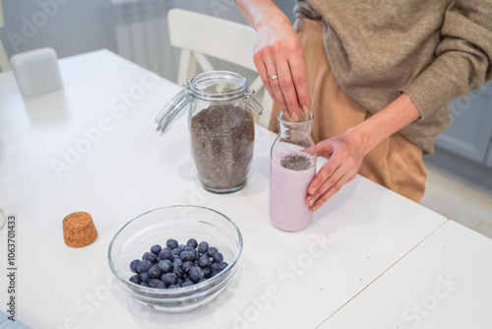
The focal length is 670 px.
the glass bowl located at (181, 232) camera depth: 1023 mm
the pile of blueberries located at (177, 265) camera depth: 916 mm
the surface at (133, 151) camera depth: 1267 mm
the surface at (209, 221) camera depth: 1014 mm
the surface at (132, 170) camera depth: 1204 mm
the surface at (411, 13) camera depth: 1198 mm
